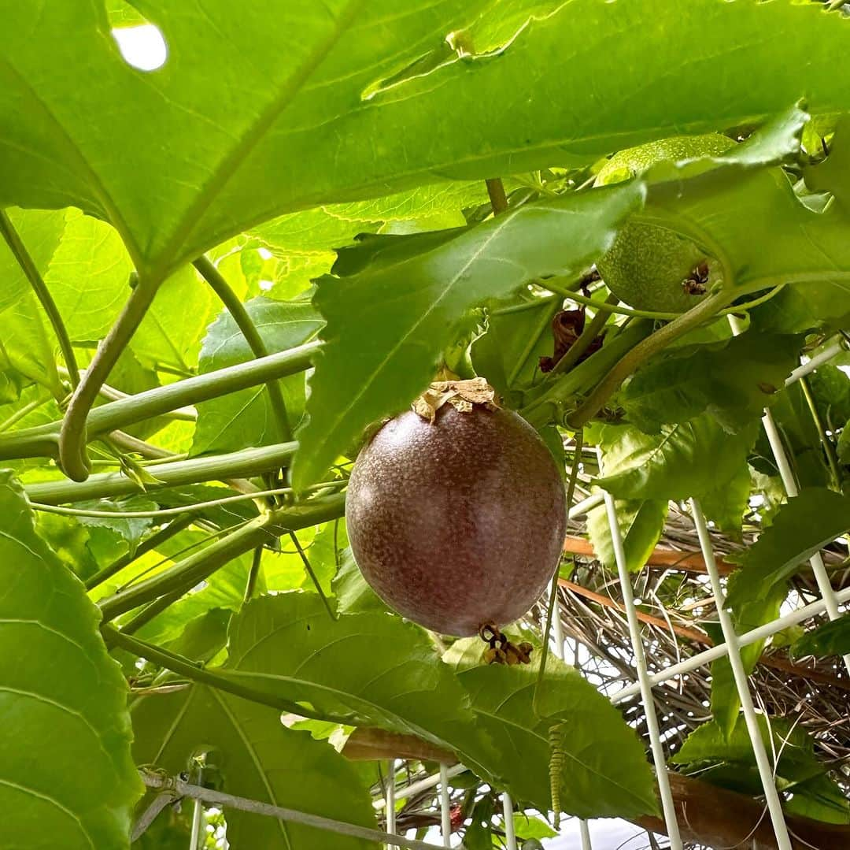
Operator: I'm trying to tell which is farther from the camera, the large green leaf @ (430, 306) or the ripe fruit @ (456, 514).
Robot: The ripe fruit
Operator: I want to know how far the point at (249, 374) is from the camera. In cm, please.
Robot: 41.4 cm
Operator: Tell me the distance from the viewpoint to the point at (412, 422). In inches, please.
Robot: 15.0 in
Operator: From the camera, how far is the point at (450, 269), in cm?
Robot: 30.3 cm
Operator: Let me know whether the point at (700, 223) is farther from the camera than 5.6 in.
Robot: Yes
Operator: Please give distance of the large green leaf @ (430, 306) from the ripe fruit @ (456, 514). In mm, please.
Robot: 77 mm
